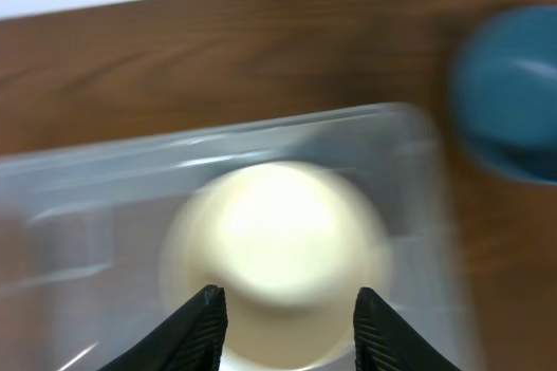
How much do the fingers need to go left or right to get in line with the container at (63, 212), in inches? Answer in JSON. Positive means right. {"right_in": -9.4}
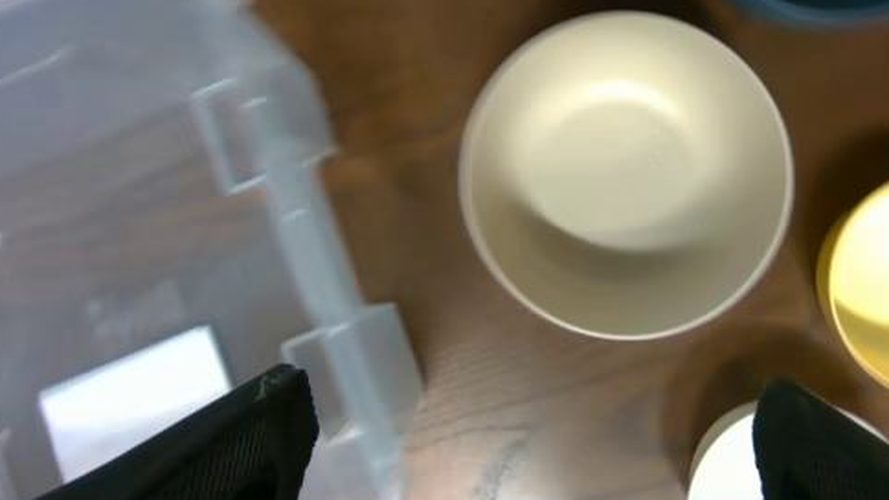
How much do the fingers need to go left or right to get in line with the container at (140, 232), in inches? Answer in JSON. Positive means right. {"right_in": -9.9}
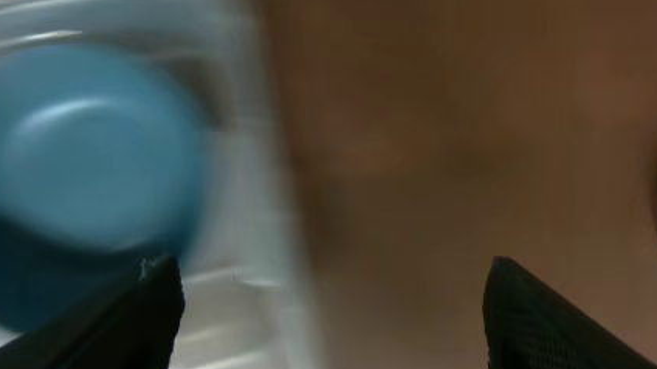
How much do the fingers need to go left or right to get in line with the container at (166, 13), in inches? Answer in JSON. Positive means right. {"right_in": -5.0}
